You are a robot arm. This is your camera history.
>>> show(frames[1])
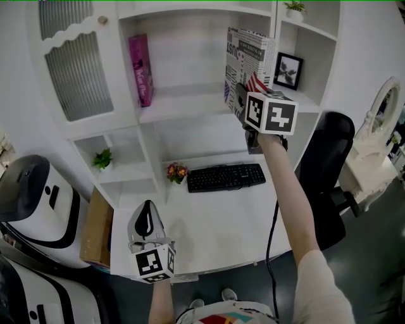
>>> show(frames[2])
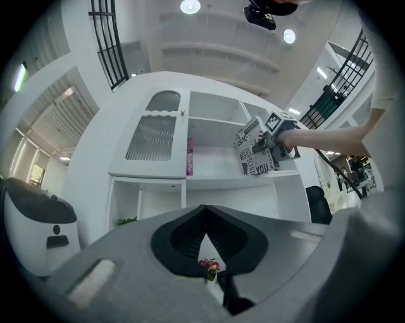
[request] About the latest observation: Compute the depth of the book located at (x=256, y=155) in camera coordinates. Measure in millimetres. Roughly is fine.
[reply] 380 millimetres
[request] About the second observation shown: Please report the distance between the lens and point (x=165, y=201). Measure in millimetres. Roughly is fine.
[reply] 522 millimetres
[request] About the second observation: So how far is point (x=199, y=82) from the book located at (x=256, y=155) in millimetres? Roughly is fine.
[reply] 1635 millimetres
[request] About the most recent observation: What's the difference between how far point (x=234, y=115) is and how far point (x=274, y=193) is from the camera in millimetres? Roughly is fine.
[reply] 134 millimetres
